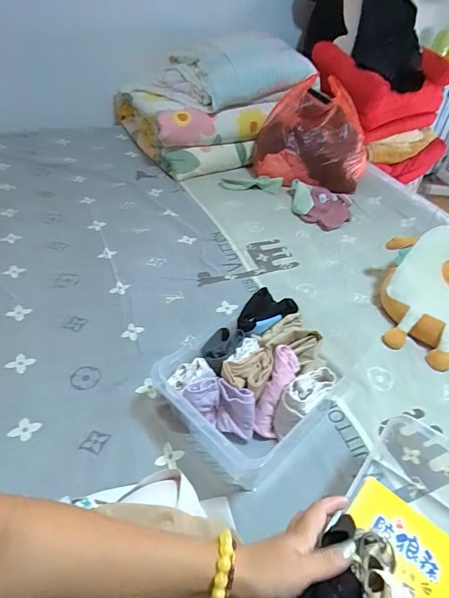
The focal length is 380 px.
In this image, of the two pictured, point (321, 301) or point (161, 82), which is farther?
point (161, 82)

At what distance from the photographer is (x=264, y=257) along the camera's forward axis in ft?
3.20

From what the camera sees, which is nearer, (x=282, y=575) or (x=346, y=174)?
(x=282, y=575)

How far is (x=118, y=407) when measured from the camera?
667mm

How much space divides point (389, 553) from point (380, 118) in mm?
1340

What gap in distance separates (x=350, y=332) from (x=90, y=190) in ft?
2.91

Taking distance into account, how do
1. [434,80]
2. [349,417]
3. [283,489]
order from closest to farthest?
[283,489] < [349,417] < [434,80]

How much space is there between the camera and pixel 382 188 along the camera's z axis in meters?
1.18

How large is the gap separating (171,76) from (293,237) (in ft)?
2.53

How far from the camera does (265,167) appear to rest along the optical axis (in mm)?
1171

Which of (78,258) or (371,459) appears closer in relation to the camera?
(371,459)

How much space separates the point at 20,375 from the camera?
706 millimetres

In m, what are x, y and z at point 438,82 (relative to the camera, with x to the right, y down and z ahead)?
(0.780, -0.793, 1.382)

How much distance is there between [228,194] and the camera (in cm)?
117.8

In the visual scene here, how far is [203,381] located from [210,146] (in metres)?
0.87

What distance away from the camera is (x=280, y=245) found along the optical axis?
100.3cm

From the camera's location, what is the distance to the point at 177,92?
4.161 ft

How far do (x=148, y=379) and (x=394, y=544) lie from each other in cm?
46.0

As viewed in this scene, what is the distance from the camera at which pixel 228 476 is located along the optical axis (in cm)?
59.1

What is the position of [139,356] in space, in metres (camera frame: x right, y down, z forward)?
(-0.167, 0.114, 0.747)

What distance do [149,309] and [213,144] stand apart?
663 millimetres

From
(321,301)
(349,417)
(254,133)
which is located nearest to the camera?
(349,417)

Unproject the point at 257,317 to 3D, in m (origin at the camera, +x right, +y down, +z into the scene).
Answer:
(0.059, 0.034, 0.677)
